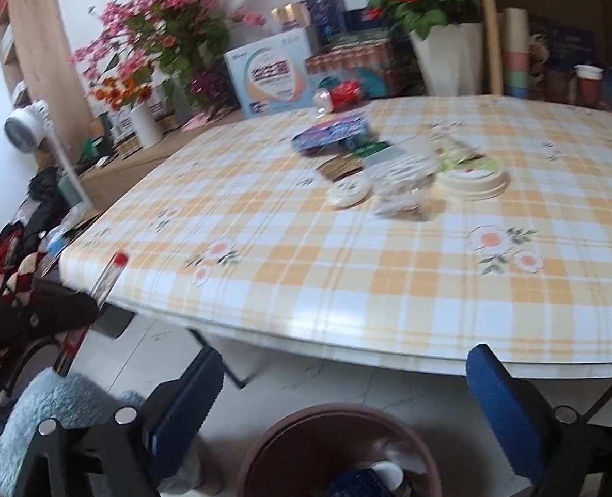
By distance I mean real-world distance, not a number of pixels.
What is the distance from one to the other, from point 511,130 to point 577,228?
249 mm

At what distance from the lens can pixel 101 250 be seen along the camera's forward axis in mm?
449

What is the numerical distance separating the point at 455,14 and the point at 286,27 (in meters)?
0.515

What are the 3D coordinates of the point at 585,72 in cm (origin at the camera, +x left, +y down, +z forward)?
(-58.3, -40.2, 40.4)

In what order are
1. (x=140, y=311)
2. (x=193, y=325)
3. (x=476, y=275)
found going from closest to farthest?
(x=476, y=275) → (x=193, y=325) → (x=140, y=311)

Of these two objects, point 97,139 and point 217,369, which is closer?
point 217,369

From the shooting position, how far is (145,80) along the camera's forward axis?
0.996 meters

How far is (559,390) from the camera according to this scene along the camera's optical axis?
478 mm

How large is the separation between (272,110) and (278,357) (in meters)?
0.695

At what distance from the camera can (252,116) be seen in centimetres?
92.3

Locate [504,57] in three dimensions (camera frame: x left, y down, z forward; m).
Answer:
(-0.402, -0.418, 0.488)

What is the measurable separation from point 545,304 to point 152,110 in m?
1.542

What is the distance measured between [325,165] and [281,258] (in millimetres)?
176

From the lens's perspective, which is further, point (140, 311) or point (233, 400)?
point (233, 400)

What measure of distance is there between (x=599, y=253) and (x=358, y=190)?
243mm

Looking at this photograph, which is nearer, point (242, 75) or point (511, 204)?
point (511, 204)

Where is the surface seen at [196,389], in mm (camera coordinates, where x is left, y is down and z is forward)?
(36, 44, 90)

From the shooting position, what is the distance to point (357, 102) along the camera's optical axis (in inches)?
25.46

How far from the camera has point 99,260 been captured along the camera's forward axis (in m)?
0.422

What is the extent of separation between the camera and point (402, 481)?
1.331ft

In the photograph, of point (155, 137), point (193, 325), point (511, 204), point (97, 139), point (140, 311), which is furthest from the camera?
point (97, 139)

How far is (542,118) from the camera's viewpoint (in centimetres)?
40.3

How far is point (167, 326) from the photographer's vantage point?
100.0 centimetres
